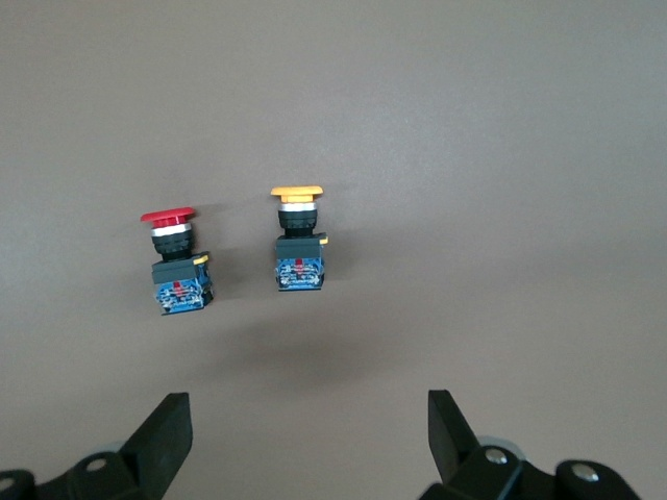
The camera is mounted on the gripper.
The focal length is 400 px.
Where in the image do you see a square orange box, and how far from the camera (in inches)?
There isn't a square orange box in this view.
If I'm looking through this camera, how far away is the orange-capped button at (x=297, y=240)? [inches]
11.8 inches
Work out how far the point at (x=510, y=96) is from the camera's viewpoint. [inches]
12.4 inches
